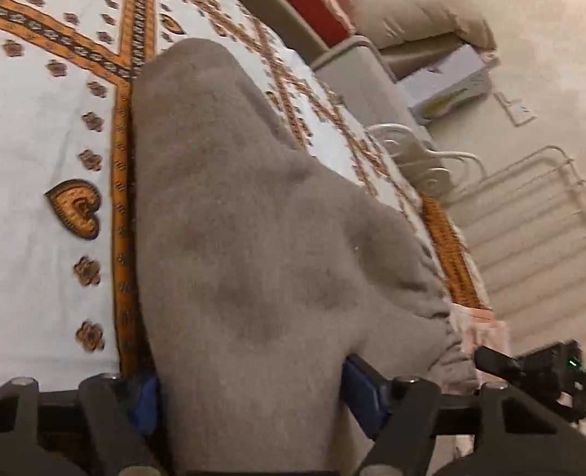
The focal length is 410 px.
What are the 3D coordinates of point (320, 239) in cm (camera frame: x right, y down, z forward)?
(1.2, 0.0, 18.2)

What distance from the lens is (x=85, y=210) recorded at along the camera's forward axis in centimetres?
14.2

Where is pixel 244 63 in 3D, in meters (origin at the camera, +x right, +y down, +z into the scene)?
(-0.045, -0.172, 0.375)

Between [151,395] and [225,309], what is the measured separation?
36mm

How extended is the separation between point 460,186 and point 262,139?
4.264 ft

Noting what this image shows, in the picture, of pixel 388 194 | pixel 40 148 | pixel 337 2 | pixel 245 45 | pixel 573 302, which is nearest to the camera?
pixel 40 148

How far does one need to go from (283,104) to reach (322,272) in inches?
11.56

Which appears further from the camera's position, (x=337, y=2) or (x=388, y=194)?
(x=337, y=2)

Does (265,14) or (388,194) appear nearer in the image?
(388,194)

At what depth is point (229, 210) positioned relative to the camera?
0.470 ft

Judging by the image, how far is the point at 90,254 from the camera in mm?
136

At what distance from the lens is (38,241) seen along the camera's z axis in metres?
0.118

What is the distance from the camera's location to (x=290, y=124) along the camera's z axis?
1.331ft

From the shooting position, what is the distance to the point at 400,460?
63mm

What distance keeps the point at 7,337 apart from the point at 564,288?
53.60 inches

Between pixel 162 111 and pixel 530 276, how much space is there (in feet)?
4.231

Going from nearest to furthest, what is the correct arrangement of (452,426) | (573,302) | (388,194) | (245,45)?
(452,426) → (245,45) → (388,194) → (573,302)

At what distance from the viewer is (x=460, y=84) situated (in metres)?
1.294

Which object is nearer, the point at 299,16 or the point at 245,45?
the point at 245,45

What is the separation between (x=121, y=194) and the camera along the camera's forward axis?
16.3 cm

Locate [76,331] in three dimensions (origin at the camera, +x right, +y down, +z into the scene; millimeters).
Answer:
(-70, 30, 117)

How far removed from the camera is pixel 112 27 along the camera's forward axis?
21.2cm

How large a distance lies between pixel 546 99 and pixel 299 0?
36.51 inches
